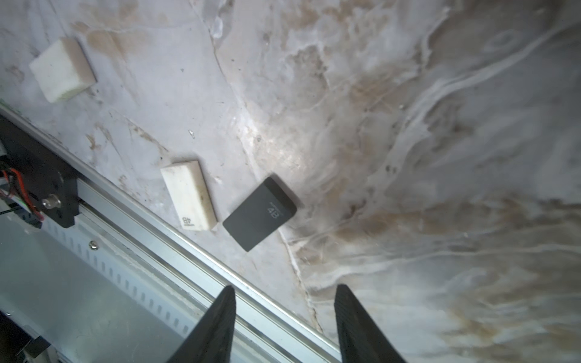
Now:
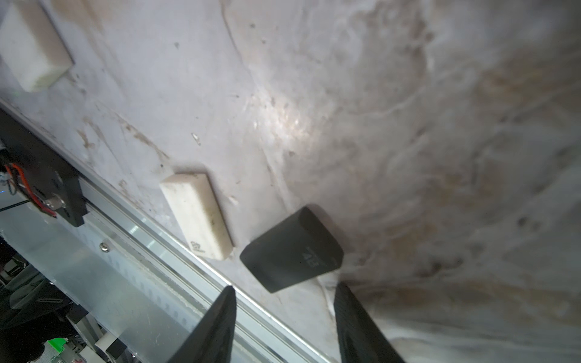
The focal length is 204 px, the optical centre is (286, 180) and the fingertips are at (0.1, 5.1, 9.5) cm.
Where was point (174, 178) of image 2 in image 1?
[172, 165]
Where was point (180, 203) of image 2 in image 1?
[176, 183]
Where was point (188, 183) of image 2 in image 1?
[185, 165]
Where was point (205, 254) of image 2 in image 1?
[195, 227]
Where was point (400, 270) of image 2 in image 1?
[333, 216]
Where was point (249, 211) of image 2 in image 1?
[230, 187]
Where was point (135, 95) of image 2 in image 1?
[146, 104]
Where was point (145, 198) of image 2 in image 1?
[142, 190]
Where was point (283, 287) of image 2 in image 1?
[254, 245]
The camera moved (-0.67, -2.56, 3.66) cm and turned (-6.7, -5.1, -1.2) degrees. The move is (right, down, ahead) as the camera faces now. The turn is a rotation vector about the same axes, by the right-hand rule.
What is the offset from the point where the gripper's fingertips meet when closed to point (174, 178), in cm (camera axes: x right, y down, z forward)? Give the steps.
Same point in image 1: (172, 165)
Lens distortion: small
With the camera's turn undone = (172, 165) rotated by (6.7, 5.1, 1.2) degrees = (194, 140)
Disparity in y = 140 - 178 = -38 px
Pixels from centre = 140 - 180 = -40 px
Depth = (focal length * move down - pixels from centre * move ahead) / disparity = (204 * (-2.56) - (-40) * 3.66) / (-38) = (-522.24 - (-146.4)) / (-38) = -375.84 / (-38) = 9.9 cm
Right of the camera = (x - centre x) * depth / focal length = (174 - 286) * 9.9 / 204 = -5.4 cm
Down from the camera = (y - centre y) * depth / focal length = (178 - 180) * 9.9 / 204 = -0.1 cm
From the fingertips = (right, down, depth) - fingertips = (-5.4, -0.1, 9.9) - (0.1, 5.1, 9.5) = (-5.5, -5.2, 0.4) cm
Between the fingers? no
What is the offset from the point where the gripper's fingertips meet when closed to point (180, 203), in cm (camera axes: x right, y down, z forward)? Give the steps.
Same point in image 1: (176, 183)
Lens distortion: small
With the camera's turn undone = (176, 183) rotated by (6.7, 5.1, 1.2) degrees = (198, 157)
Disparity in y = 157 - 203 = -46 px
Pixels from centre = 157 - 180 = -23 px
Depth = (focal length * move down - pixels from centre * move ahead) / disparity = (204 * (-2.56) - (-23) * 3.66) / (-46) = (-522.24 - (-84.18)) / (-46) = -438.06 / (-46) = 9.5 cm
Right of the camera = (x - centre x) * depth / focal length = (180 - 286) * 9.5 / 204 = -4.9 cm
Down from the camera = (y - centre y) * depth / focal length = (203 - 180) * 9.5 / 204 = 1.1 cm
From the fingertips = (right, down, depth) - fingertips = (-4.9, 1.1, 9.5) - (0.1, 5.1, 9.5) = (-5.0, -4.0, 0.0) cm
Between the fingers? no
